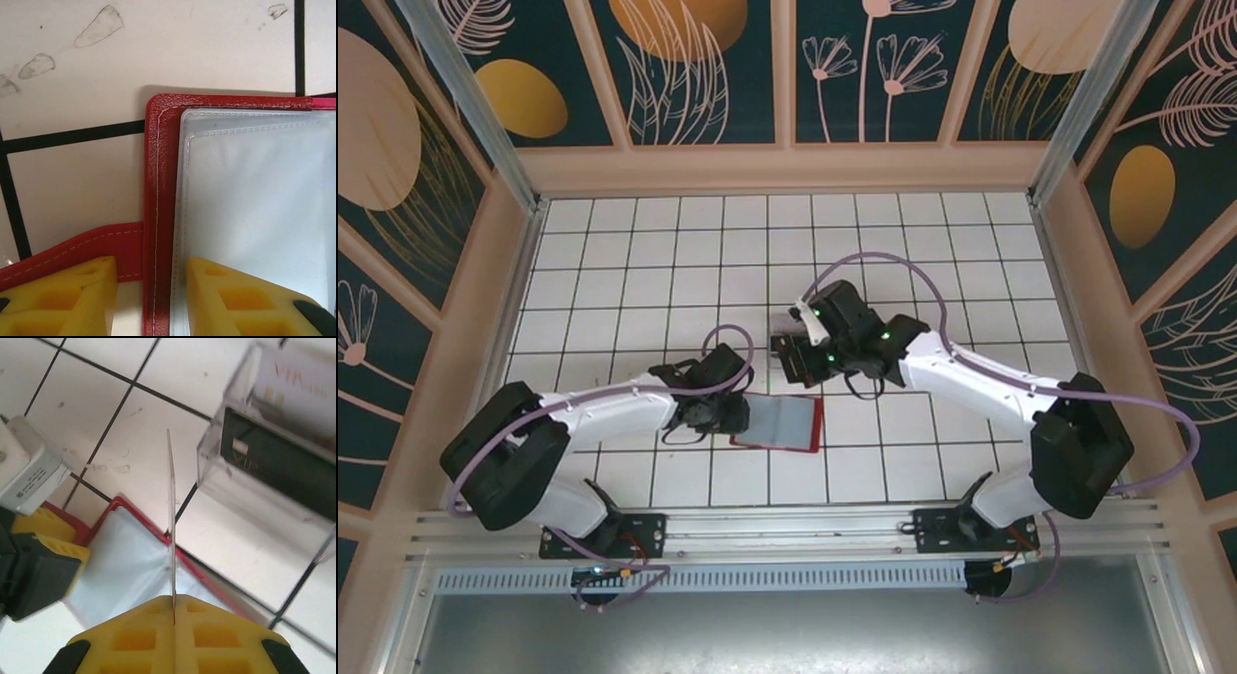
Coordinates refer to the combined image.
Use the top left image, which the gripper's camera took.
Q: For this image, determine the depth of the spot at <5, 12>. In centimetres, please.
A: 7.0cm, roughly.
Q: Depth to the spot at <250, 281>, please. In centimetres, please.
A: Looks like 7.4cm.
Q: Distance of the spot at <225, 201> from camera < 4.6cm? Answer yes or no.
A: No
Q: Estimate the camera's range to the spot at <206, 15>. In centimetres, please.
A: 8.5cm, roughly.
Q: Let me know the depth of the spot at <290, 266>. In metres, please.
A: 0.105m or so.
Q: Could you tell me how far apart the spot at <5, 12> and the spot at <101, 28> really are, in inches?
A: Somewhere around 1.0in.
